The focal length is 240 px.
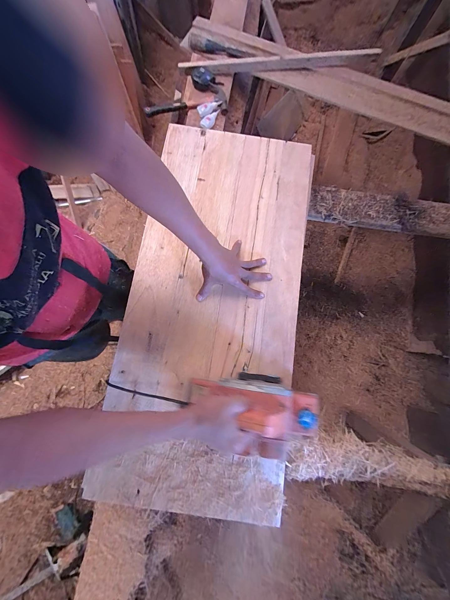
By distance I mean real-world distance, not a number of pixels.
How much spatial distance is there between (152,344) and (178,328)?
0.219ft

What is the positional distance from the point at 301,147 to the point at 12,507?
2.149 m

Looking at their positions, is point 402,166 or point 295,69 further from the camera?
point 402,166

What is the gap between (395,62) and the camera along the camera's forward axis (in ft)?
5.409

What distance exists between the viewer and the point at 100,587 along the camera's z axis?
52.8 cm

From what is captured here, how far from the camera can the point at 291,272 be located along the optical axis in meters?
0.606

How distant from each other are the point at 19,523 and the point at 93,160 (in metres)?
2.018

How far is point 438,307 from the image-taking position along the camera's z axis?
1.194 metres

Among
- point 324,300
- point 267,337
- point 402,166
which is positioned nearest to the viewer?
point 267,337

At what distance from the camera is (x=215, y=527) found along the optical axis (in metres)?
0.937

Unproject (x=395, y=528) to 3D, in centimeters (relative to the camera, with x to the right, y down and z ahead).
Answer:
(71.5, 95.7, 101.4)

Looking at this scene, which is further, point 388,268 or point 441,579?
point 388,268

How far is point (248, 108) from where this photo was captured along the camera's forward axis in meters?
1.337

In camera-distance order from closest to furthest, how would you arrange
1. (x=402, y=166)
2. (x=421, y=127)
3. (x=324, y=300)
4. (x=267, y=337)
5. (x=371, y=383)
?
(x=267, y=337) → (x=421, y=127) → (x=371, y=383) → (x=324, y=300) → (x=402, y=166)

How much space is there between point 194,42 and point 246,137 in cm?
55.8

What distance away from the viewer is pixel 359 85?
3.007 ft

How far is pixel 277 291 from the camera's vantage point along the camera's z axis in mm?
589

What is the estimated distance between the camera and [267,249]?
610 millimetres

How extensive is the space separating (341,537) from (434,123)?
157.8 centimetres

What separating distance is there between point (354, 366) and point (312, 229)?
0.759 metres

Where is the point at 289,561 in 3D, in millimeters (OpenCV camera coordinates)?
(223, 900, 832)

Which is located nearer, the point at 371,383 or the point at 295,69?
the point at 295,69

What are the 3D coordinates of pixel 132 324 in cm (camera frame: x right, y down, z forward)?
(-21.1, 5.6, 54.9)
